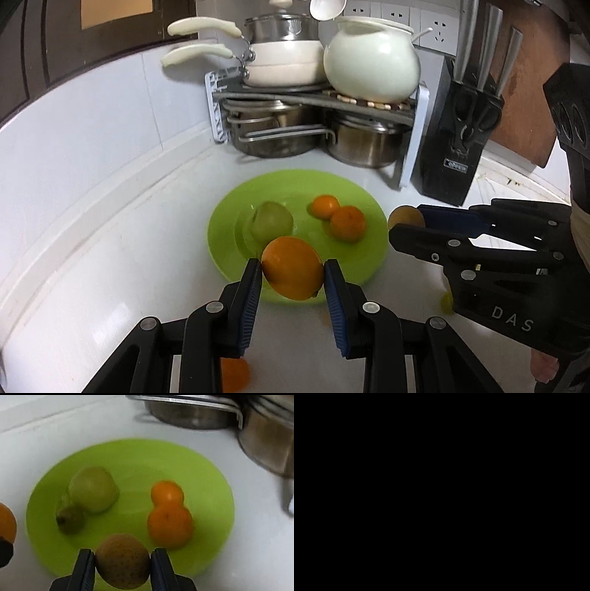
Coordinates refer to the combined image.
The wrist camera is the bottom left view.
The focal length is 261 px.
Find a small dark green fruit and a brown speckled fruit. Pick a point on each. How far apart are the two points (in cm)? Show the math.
Small dark green fruit: at (70, 518), depth ≈ 24.7 cm
Brown speckled fruit: at (124, 560), depth ≈ 11.3 cm
Offset across the image ≈ 5.1 cm
Depth offset = 24.7 - 11.3 = 13.4 cm
Distance = √(offset across the image² + depth offset²) = √(5.1² + 13.4²) = 14.3 cm
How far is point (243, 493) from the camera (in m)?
0.288
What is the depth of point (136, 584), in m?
0.115
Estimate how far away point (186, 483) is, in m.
0.297
